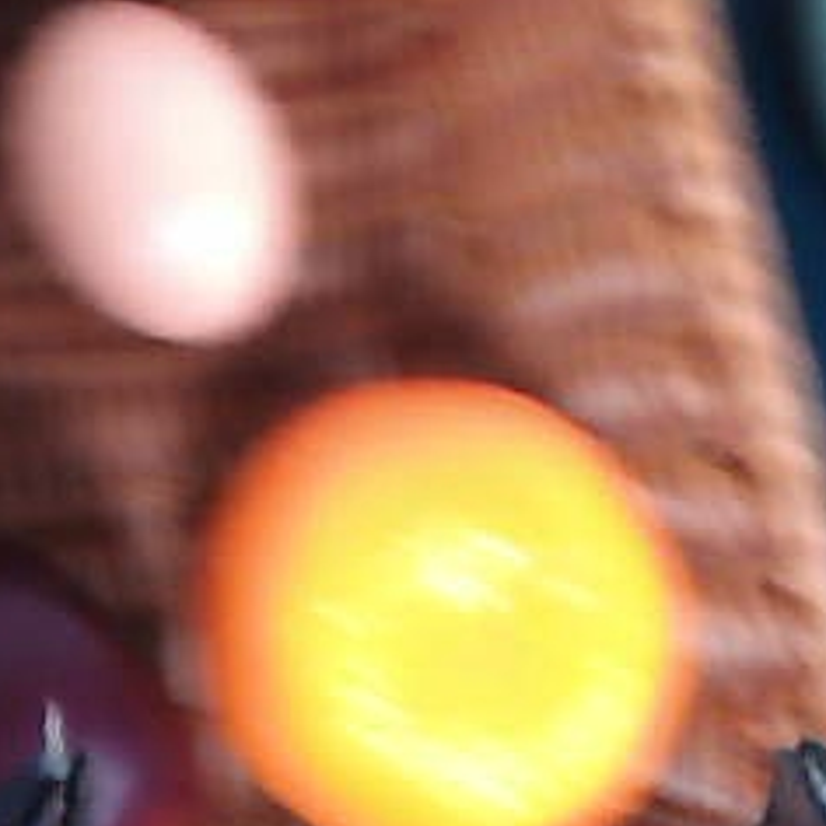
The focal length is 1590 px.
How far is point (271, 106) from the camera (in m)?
0.309
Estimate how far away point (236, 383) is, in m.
0.297
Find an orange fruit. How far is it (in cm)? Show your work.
Position in the image: (446, 607)
Opposite edges: (204, 633), (684, 633)
Size in pixels = 684 - 204 = 480 px
Actual size ≈ 7.5 cm
Depth = focal length × actual size / size in pixels = 1590 × 7.5 / 480 = 24.8 cm
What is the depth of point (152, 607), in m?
0.286
